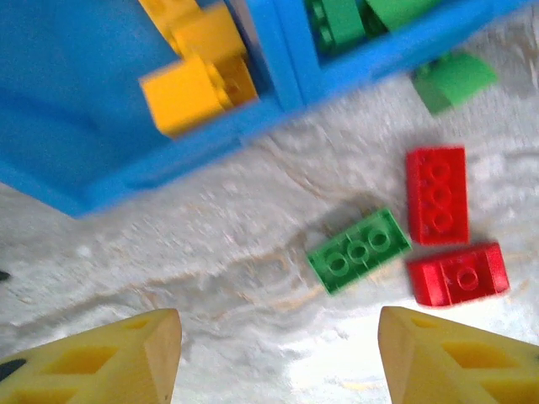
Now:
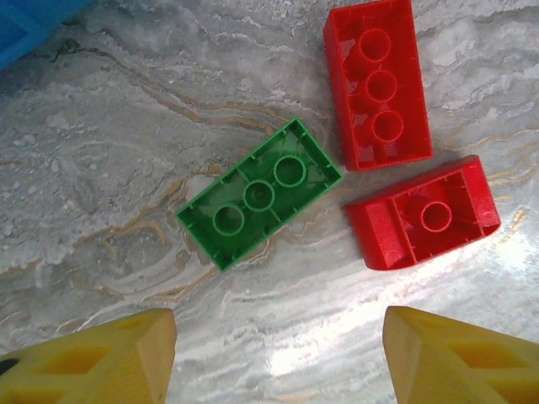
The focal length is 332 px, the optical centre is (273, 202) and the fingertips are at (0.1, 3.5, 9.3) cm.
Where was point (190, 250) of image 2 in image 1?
[302, 277]
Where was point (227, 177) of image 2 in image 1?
[339, 238]
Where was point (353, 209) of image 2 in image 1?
[412, 265]
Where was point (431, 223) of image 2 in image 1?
[464, 282]
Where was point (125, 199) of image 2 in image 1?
[264, 239]
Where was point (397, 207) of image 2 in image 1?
[442, 268]
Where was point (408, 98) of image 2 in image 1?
[458, 205]
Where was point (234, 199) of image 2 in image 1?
[342, 252]
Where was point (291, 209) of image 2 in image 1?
[375, 262]
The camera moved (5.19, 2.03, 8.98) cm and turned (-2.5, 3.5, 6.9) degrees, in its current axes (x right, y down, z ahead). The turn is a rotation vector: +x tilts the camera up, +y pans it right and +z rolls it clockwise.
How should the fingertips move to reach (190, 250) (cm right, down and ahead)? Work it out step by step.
Same point in image 1: (302, 277)
Lens distortion: small
Without the rotation = (302, 277) rotated by (2.5, -3.5, -6.9) degrees = (289, 259)
Shift in x = 289 - 190 = 99 px
Pixels from centre = 289 - 273 = 16 px
Depth = (focal length × move right - pixels from centre × move ahead) / shift = (332 × 5.19 - 16 × 8.98) / 99 = (1723.08 - 143.68) / 99 = 1579.4 / 99 = 16.0 cm
Right of the camera = (x - centre x) × depth / focal length = (190 - 273) × 16.0 / 332 = -4.0 cm
Down from the camera = (y - centre y) × depth / focal length = (250 - 202) × 16.0 / 332 = 2.3 cm
From the fingertips = (right, down, depth) - fingertips = (-4.0, 2.3, 16.0) - (0.1, 3.5, 9.3) = (-4.1, -1.2, 6.7) cm
Between the fingers? no
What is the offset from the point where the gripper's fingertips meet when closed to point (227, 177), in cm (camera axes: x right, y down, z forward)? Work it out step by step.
Same point in image 1: (339, 238)
Lens distortion: small
Without the rotation = (339, 238) rotated by (2.5, -3.5, -6.9) degrees = (321, 216)
Shift in x = 321 - 227 = 94 px
Pixels from centre = 321 - 273 = 48 px
Depth = (focal length × move right - pixels from centre × move ahead) / shift = (332 × 5.19 - 48 × 8.98) / 94 = (1723.08 - 431.04) / 94 = 1292.04 / 94 = 13.7 cm
Right of the camera = (x - centre x) × depth / focal length = (227 - 273) × 13.7 / 332 = -1.9 cm
Down from the camera = (y - centre y) × depth / focal length = (177 - 202) × 13.7 / 332 = -1.0 cm
From the fingertips = (right, down, depth) - fingertips = (-1.9, -1.0, 13.7) - (0.1, 3.5, 9.3) = (-2.0, -4.5, 4.4) cm
Between the fingers? no
